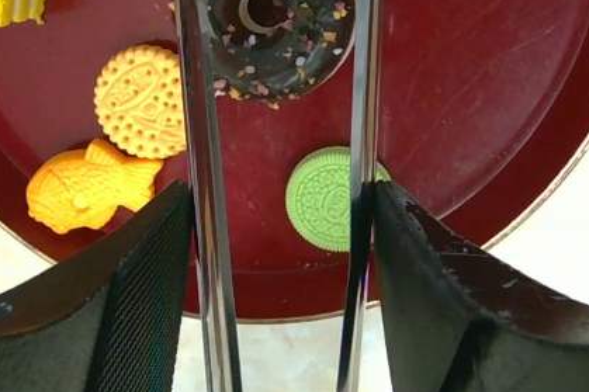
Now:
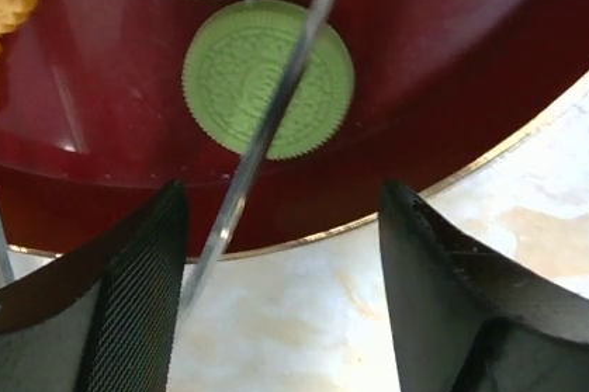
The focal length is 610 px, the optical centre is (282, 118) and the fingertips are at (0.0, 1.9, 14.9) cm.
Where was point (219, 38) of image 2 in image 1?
[311, 171]
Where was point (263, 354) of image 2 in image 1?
out of view
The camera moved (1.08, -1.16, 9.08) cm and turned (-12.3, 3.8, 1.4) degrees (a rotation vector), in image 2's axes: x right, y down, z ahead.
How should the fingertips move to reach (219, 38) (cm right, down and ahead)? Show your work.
Same point in image 1: (311, 171)
Lens distortion: small
Without the rotation = (311, 171) rotated by (12.3, -3.8, -1.4) degrees = (270, 39)
Parallax in x = 270 - 219 = 51 px
Pixels from centre = 270 - 282 = -12 px
Depth = (focal length * move right - pixels from centre * move ahead) / parallax = (610 * 1.08 - (-12) * 9.08) / 51 = (658.8 - (-108.96)) / 51 = 767.76 / 51 = 15.1 cm
Right of the camera = (x - centre x) * depth / focal length = (219 - 282) * 15.1 / 610 = -1.6 cm
Down from the camera = (y - centre y) * depth / focal length = (38 - 118) * 15.1 / 610 = -2.0 cm
Offset = (right, down, depth) - fingertips = (-1.6, -2.0, 15.1) - (0.0, 1.9, 14.9) = (-1.6, -3.9, 0.2) cm
Would the fingertips close on that exact spot? no
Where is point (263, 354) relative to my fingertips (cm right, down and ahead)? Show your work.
Same point in image 1: out of view, so can't triangulate
Estimated depth: about 22.6 cm
Right of the camera = (x - centre x) * depth / focal length = (263 - 282) * 22.6 / 610 = -0.7 cm
Down from the camera = (y - centre y) * depth / focal length = (354 - 118) * 22.6 / 610 = 8.7 cm
Offset = (right, down, depth) - fingertips = (-0.7, 8.7, 22.6) - (0.0, 1.9, 14.9) = (-0.7, 6.8, 7.7) cm
Would the fingertips close on that exact spot? no
